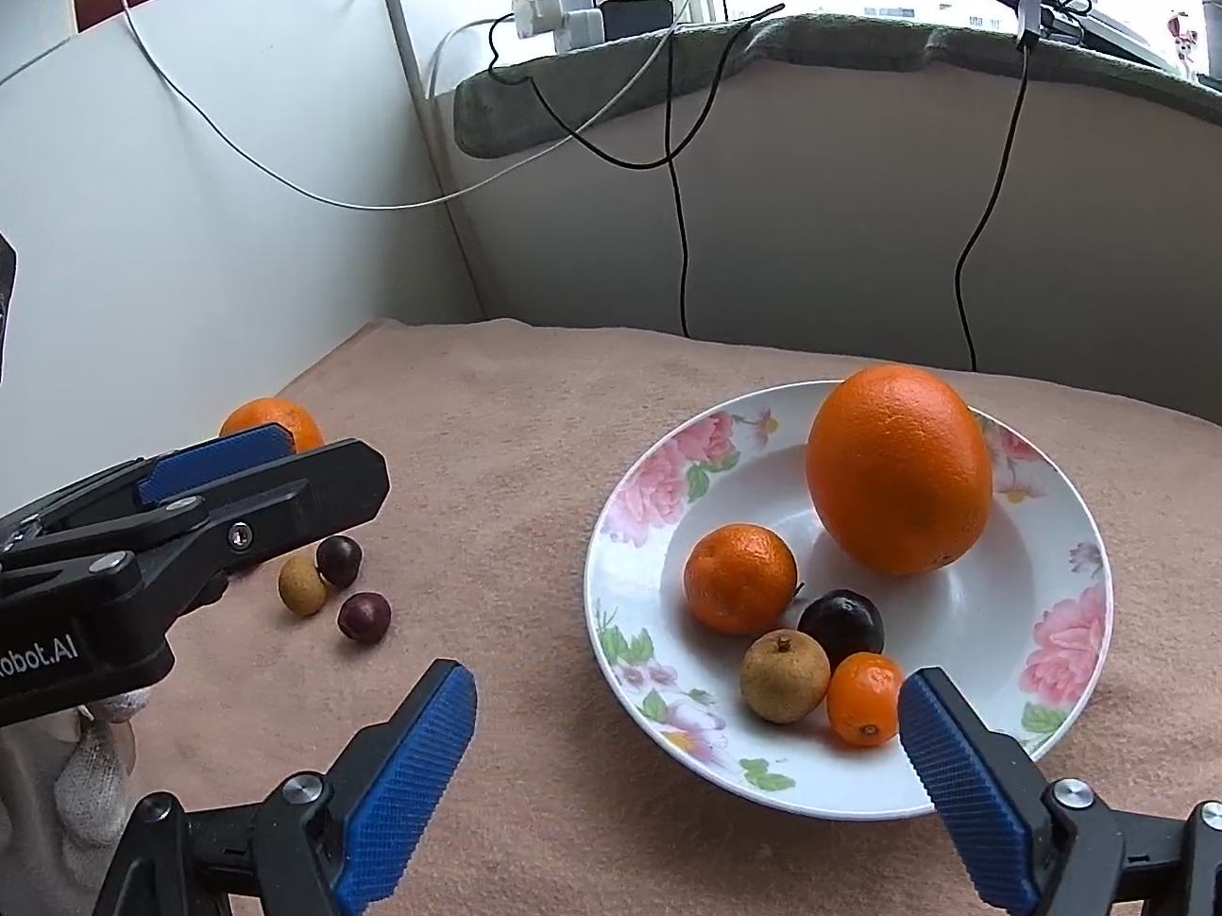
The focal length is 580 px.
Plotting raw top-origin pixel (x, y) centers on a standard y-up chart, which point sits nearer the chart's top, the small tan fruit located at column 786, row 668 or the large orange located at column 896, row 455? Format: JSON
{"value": "the small tan fruit"}
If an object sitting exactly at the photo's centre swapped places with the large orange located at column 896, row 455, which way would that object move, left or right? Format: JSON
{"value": "right"}
